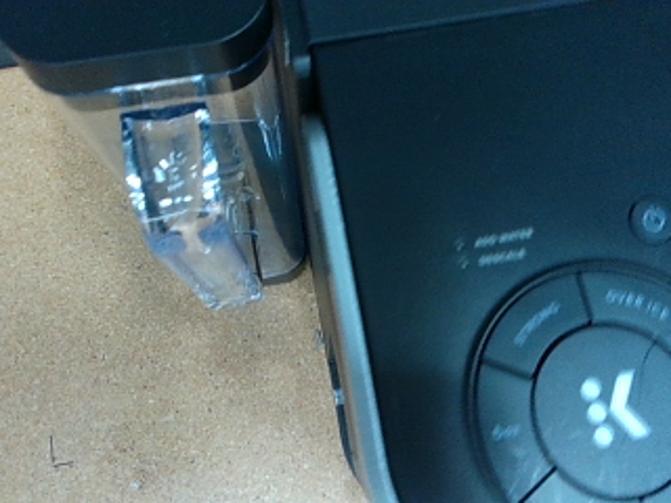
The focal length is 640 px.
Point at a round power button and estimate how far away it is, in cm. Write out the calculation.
Location: (651, 214)
Endpoints: (651, 198), (651, 244)
Span in pixels = 244 - 198 = 46 px
Actual span ~ 1.2 cm
Distance from the camera = focal length * actual span / span in pixels = 640 * 1.2 / 46 = 16.7 cm
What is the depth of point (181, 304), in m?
0.467
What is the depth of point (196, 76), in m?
0.190
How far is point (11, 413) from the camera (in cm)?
44.4
